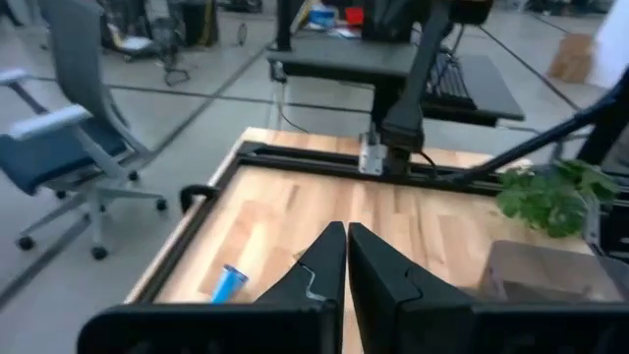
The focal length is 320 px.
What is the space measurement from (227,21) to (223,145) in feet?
12.394

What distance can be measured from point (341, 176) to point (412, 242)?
224 millimetres

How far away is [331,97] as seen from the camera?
3.125 meters

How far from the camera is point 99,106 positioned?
134.0 centimetres

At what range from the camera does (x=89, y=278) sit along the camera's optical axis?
1.446 m

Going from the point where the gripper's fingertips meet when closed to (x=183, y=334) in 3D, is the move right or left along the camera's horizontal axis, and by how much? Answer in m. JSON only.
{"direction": "left", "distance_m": 0.025}

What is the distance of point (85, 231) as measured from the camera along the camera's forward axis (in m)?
1.665

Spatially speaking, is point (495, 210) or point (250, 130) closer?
point (495, 210)

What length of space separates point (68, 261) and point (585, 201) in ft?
6.446

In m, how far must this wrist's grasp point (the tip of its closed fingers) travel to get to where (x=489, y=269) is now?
0.448

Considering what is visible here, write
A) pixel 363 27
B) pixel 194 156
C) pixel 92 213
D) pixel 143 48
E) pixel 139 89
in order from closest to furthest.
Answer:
pixel 363 27 → pixel 92 213 → pixel 194 156 → pixel 139 89 → pixel 143 48

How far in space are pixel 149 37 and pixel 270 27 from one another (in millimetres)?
2007

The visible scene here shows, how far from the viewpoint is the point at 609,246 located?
2.263 ft

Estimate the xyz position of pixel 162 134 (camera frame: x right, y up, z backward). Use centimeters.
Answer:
(-119.9, 35.6, -245.8)

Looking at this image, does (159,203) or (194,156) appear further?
(194,156)

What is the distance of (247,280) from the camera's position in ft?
1.658

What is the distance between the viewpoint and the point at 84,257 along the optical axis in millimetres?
1537

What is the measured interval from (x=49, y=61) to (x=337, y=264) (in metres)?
4.632

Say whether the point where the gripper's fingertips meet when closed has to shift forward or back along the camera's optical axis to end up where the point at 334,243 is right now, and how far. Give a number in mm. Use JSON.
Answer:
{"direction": "back", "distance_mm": 23}

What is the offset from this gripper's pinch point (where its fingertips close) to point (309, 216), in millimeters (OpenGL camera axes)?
(-26, -53, -515)

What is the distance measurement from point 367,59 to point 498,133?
6.787 feet

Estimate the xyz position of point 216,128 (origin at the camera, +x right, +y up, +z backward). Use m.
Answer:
(-0.799, 0.411, -2.526)

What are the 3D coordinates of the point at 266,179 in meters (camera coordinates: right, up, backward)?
(-0.113, 0.001, -0.714)

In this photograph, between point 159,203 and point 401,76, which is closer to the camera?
point 401,76

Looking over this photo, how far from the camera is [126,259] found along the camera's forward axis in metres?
1.539

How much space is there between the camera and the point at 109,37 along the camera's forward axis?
3604 mm

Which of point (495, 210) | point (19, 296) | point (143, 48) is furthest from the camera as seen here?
point (143, 48)
